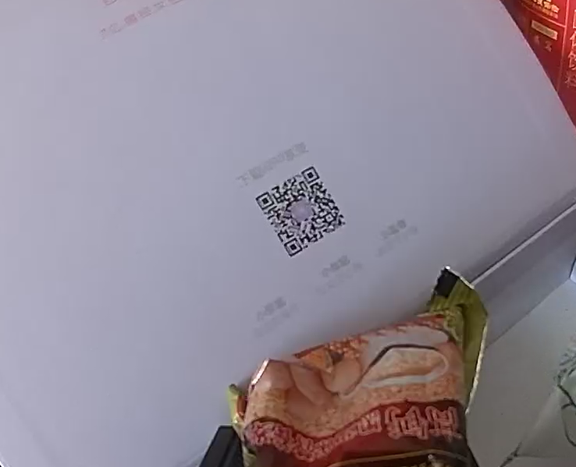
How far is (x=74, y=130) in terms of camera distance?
123 mm

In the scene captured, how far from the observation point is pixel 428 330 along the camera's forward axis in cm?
10.3

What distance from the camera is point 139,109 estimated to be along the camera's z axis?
126 millimetres

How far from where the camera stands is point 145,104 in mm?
127

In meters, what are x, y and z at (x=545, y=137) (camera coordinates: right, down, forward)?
(0.089, -0.037, 0.151)

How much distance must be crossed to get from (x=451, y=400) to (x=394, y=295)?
0.165ft

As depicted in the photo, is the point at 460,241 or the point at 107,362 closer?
the point at 107,362

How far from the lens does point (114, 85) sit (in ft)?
0.41

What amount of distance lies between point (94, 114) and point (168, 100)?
0.070ft

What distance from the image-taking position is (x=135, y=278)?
0.395 feet

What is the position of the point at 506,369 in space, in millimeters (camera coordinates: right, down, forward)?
(86, 53, 170)

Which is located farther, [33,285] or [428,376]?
[33,285]

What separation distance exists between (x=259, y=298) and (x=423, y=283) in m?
0.05

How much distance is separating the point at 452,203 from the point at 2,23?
154 millimetres

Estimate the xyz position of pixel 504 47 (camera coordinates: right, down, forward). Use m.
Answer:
(0.075, -0.070, 0.152)

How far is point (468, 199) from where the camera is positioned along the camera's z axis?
141mm

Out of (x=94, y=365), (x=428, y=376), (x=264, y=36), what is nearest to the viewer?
(x=428, y=376)

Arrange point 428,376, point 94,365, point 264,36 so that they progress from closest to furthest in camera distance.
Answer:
1. point 428,376
2. point 94,365
3. point 264,36

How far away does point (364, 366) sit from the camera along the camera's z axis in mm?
94

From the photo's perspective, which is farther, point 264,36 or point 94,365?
point 264,36

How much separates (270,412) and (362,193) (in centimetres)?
7.1

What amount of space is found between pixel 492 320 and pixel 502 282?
21 mm

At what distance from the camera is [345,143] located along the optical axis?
0.14 meters
